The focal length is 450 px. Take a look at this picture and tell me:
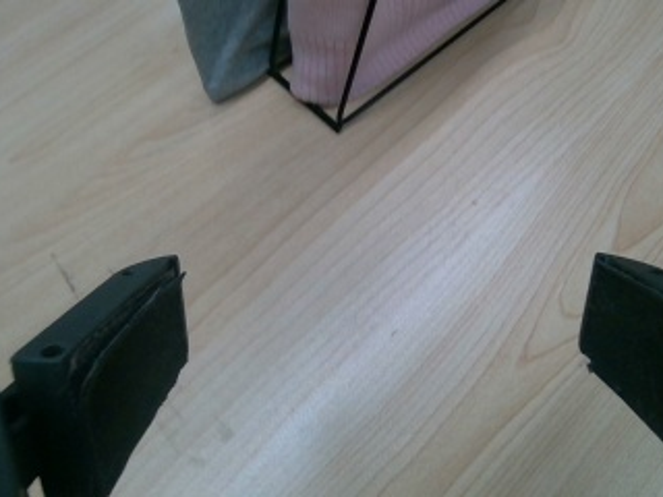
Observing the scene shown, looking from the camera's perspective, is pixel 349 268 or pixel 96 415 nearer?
pixel 96 415

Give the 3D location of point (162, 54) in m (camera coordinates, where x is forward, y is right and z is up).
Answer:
(0.301, -0.113, 0.130)

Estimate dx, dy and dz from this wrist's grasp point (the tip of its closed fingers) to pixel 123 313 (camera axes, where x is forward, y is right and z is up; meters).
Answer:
(-0.042, -0.043, -0.003)

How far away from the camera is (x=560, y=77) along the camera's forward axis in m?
0.257

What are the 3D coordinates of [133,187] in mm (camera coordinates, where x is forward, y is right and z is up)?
(257, -113, 35)

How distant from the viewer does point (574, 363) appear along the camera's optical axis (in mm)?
192

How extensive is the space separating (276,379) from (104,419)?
5.61 inches

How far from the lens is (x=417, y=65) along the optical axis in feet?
0.889

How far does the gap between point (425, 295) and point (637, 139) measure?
14.3cm

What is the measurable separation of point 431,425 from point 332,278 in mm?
80

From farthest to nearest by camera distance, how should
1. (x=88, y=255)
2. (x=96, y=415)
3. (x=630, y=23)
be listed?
(x=630, y=23)
(x=88, y=255)
(x=96, y=415)

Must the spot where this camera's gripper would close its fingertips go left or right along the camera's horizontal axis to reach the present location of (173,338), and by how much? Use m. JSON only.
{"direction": "left", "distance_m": 0.040}

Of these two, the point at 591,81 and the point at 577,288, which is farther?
the point at 591,81

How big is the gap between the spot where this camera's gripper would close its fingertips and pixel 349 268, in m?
0.109

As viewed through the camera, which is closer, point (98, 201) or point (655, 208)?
point (655, 208)

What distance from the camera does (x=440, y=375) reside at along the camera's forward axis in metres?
0.197

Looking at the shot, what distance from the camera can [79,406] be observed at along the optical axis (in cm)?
6.1

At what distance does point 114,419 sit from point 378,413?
14.3 cm

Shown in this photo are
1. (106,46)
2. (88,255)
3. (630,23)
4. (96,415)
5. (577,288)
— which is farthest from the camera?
(106,46)

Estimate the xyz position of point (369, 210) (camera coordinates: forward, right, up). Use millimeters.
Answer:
(234, 20, 20)

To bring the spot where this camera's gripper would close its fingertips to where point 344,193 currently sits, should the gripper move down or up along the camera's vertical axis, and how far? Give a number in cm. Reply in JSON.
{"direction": "up", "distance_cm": 3.7}

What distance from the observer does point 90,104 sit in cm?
28.9

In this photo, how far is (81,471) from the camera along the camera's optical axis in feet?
0.206

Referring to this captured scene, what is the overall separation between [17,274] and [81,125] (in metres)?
0.101

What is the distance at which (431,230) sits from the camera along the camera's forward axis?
22.6cm

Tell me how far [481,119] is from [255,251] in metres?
0.145

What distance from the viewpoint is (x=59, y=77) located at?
303 mm
